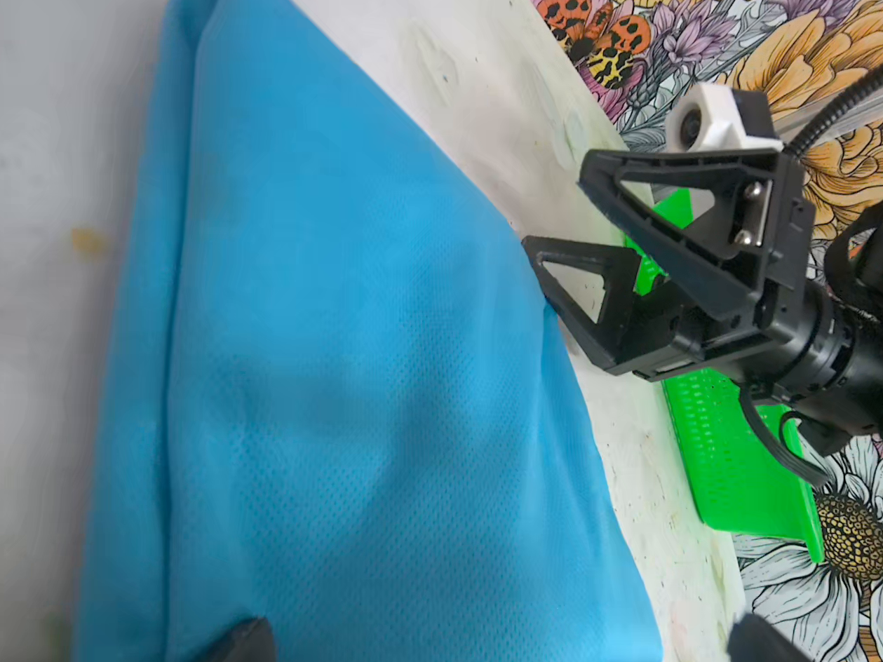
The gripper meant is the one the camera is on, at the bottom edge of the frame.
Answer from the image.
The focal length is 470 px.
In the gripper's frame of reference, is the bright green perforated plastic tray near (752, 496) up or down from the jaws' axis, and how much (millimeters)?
down 192 millimeters
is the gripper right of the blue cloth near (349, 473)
yes
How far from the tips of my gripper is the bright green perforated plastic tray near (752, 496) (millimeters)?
401 millimeters
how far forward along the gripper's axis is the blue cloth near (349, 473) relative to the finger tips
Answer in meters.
0.030 meters
